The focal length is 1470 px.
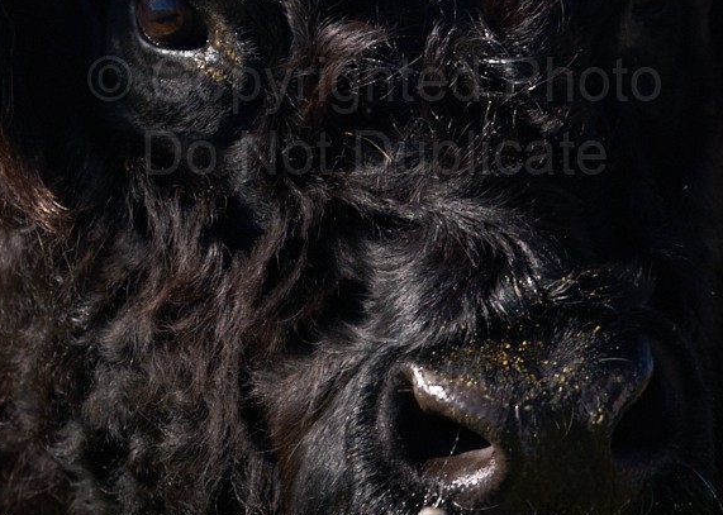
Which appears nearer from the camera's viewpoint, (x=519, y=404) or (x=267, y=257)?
(x=519, y=404)

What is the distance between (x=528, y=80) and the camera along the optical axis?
6.37 feet

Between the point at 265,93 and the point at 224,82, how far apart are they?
7 centimetres

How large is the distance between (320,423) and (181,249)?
1.21ft

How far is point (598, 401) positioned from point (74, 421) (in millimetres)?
923

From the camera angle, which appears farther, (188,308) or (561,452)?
(188,308)

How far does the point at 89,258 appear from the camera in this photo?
2.22 m

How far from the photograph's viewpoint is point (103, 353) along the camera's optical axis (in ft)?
7.35

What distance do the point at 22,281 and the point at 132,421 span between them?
0.96ft

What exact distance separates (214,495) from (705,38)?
3.51 ft

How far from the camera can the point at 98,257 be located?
7.29 feet

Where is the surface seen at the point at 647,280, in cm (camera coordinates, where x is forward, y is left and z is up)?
(195, -38, -3)

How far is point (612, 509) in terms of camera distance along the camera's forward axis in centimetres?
178

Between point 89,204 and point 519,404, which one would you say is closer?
point 519,404

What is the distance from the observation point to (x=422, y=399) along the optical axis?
177cm

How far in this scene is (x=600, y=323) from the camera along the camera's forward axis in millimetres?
1800

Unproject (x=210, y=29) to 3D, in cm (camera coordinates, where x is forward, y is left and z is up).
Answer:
(206, 21, 32)

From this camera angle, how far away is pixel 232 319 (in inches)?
81.2

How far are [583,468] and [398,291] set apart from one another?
12.8 inches

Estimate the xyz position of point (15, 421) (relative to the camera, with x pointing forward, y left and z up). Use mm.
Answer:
(2385, 550, -260)

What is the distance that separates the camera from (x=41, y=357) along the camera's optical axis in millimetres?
2310
